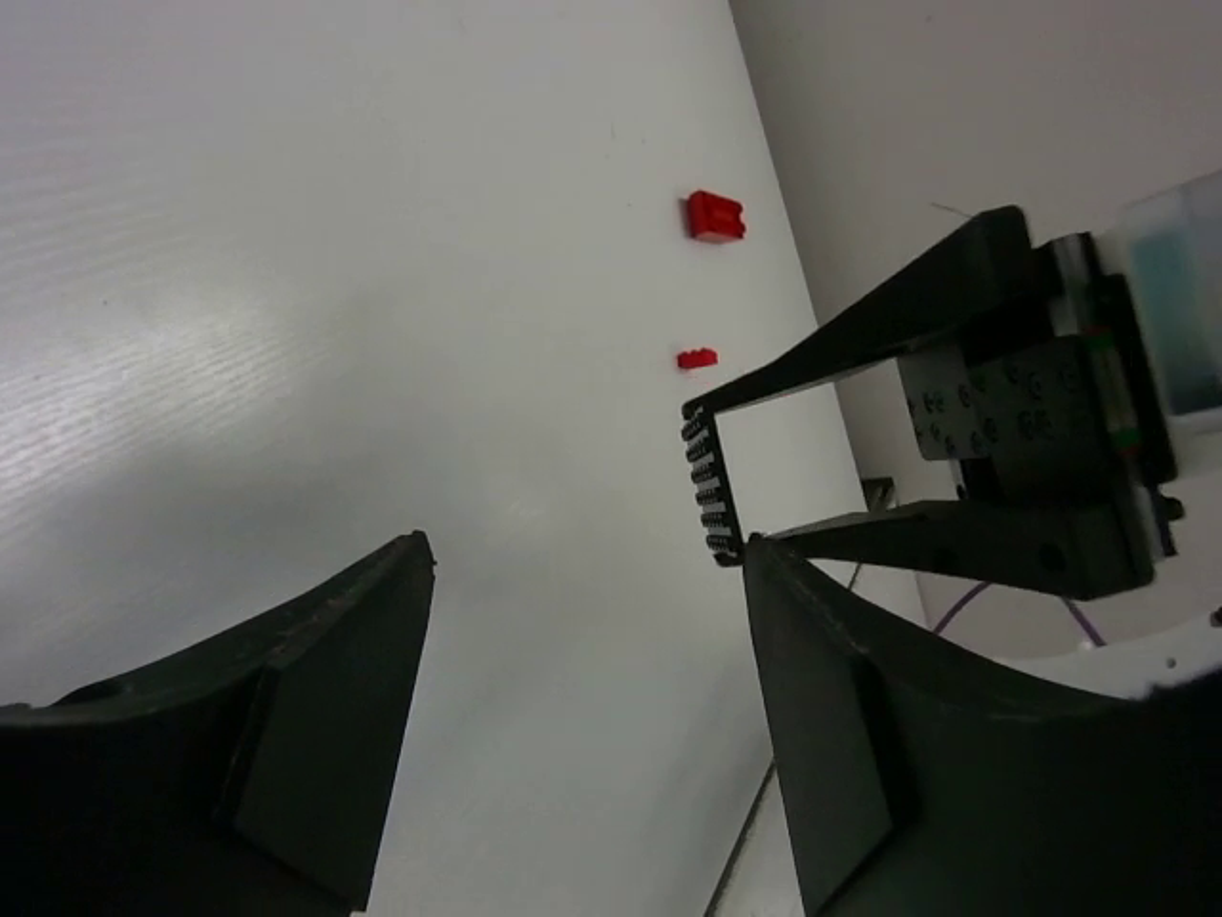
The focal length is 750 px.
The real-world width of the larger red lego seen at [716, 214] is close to 3.6 centimeters.
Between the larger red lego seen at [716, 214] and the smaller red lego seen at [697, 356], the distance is 12.2 centimeters.
